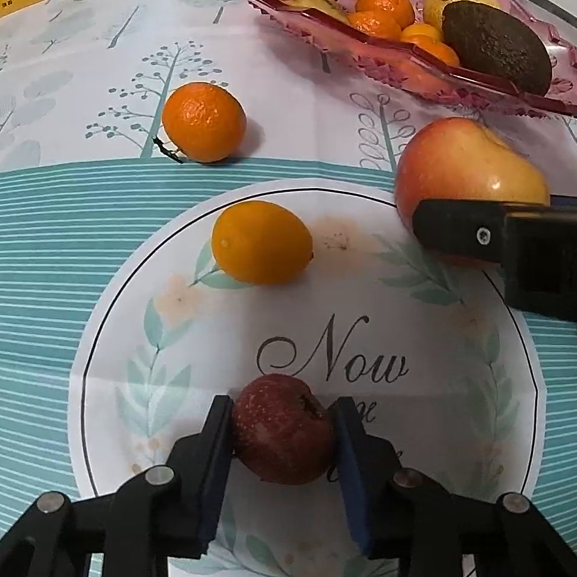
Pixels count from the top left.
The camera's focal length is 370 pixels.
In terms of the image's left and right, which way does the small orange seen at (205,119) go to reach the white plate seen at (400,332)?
right

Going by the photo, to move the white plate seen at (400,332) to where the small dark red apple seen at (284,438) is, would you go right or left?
left

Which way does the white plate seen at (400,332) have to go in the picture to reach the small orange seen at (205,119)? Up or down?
up

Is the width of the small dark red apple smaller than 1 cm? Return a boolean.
False

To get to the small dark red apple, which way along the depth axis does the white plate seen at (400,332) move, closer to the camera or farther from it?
closer

